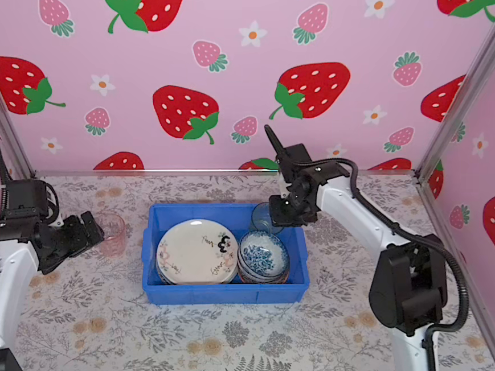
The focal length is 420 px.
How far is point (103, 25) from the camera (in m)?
0.938
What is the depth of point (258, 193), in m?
1.202
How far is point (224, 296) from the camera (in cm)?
97.9
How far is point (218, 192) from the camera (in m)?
1.203
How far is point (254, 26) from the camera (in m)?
0.946
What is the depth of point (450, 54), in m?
0.991
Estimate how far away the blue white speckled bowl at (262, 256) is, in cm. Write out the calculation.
Physical size ≈ 12.1 cm
Opposite edges: (236, 256), (289, 256)
Size in the image = 289 - 236 = 53 px
Distance from the camera = focal length × physical size / size in the image = 420 × 12.1 / 53 = 95.9 cm
